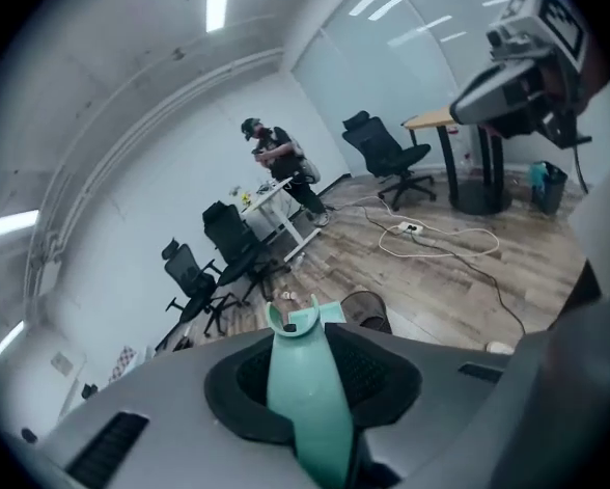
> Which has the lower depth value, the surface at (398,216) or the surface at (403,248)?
The surface at (403,248).
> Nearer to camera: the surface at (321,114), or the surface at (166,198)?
The surface at (166,198).
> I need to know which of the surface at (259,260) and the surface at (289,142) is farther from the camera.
The surface at (259,260).
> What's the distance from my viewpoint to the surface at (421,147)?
Approx. 1.12 m.
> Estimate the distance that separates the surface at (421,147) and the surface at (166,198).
Approx. 3.42 m.
